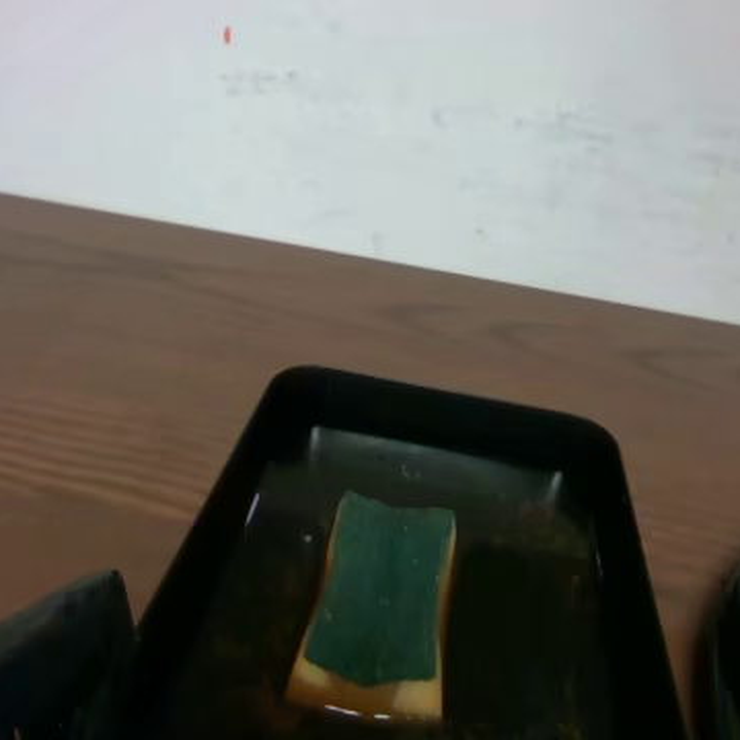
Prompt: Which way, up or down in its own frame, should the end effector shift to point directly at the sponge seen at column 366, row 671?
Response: down

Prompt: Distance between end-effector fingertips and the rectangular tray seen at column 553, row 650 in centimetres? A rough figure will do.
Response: 21cm

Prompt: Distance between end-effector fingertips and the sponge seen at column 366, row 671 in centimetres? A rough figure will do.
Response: 18cm

